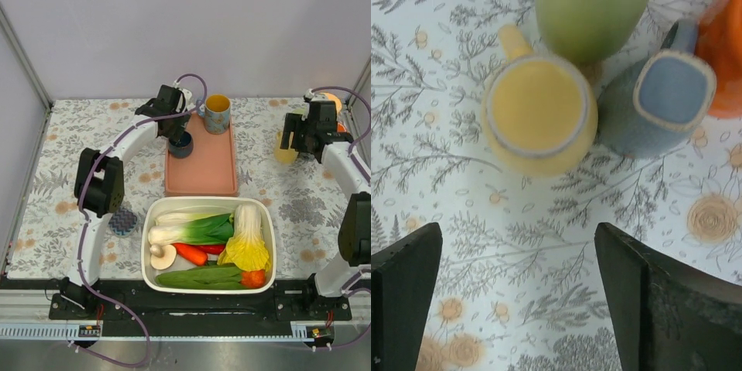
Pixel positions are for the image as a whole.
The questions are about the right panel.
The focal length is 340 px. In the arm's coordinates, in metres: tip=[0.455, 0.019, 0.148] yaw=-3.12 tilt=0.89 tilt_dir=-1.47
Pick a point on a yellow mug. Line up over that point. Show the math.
Yellow mug: pixel (538, 108)
Spot straight below the gripper: (536, 212)
Error right in the image ≈ 0.008 m
Error up in the image ≈ 0.062 m
Image right, in the arm's axes = (cos(yaw), sin(yaw)) = (cos(-3.12), sin(-3.12)) = (-1.000, -0.022)
Image up, in the arm's axes = (-sin(yaw), cos(yaw)) = (0.022, -1.000)
Move = error right · image right + error up · image up = 0.008 · (-1.000, -0.022) + 0.062 · (0.022, -1.000) = (-0.007, -0.062) m
Target = tip + move = (0.455, 0.019) + (-0.007, -0.062) = (0.448, -0.043) m
Distance to move = √((-0.007)² + (-0.062)²) = 0.062 m
Lined up to begin with (within 0.02 m)? 0.062 ≥ 0.02, so no
